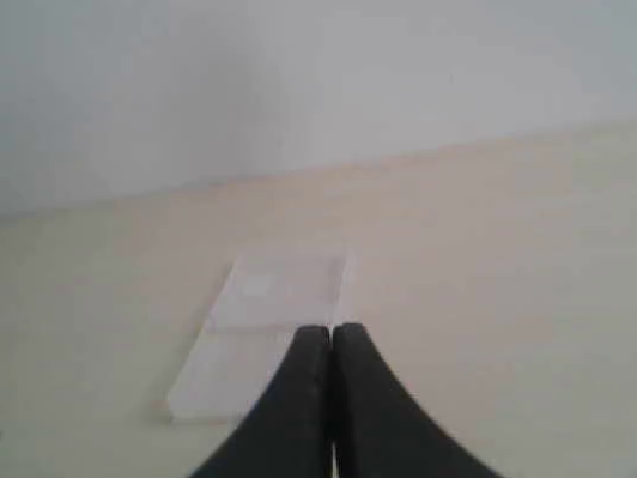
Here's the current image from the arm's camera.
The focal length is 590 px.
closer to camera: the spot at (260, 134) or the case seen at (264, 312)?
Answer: case seen at (264, 312)
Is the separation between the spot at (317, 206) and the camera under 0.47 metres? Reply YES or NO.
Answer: NO
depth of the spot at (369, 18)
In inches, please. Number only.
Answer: 24.1
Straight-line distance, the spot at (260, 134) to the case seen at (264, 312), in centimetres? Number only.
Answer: 27.5
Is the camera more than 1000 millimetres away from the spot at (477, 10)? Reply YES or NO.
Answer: NO
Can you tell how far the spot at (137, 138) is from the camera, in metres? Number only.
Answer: 0.710
